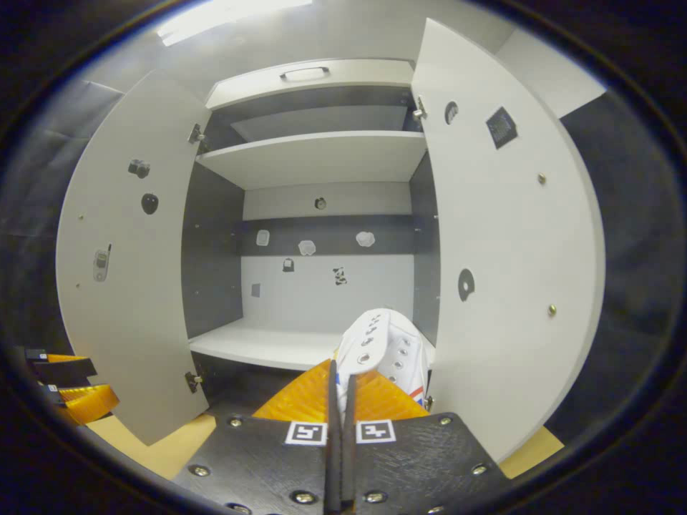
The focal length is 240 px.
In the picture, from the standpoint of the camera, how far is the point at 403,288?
0.601 metres

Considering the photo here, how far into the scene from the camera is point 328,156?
45.9 cm

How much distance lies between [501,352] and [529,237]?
11.2cm

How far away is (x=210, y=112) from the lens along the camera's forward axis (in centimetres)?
37.0

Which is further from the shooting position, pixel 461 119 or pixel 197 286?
pixel 197 286

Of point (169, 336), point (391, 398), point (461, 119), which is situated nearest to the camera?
point (391, 398)

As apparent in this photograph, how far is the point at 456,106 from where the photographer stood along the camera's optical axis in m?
0.193

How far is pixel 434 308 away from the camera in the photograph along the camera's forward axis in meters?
0.400

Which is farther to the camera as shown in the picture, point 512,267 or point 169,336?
point 169,336

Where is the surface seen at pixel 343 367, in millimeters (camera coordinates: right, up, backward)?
(0, -75, -123)

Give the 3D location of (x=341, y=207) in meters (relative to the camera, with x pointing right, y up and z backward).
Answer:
(-0.005, 0.157, -0.623)

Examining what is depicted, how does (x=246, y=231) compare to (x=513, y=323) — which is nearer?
(x=513, y=323)

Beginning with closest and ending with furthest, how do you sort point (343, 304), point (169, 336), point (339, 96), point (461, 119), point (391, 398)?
point (391, 398), point (461, 119), point (169, 336), point (339, 96), point (343, 304)

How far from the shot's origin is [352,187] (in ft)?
2.043

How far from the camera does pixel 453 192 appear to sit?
263mm

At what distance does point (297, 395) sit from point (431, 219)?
0.415m

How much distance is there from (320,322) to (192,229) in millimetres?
434

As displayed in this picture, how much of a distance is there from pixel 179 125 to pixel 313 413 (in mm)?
531

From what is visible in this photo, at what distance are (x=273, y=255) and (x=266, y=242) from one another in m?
0.051

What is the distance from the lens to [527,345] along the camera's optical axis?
0.115 meters

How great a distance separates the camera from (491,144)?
5.98 inches

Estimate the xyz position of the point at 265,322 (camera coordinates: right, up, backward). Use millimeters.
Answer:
(-237, -221, -637)

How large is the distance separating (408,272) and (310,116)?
0.541 meters
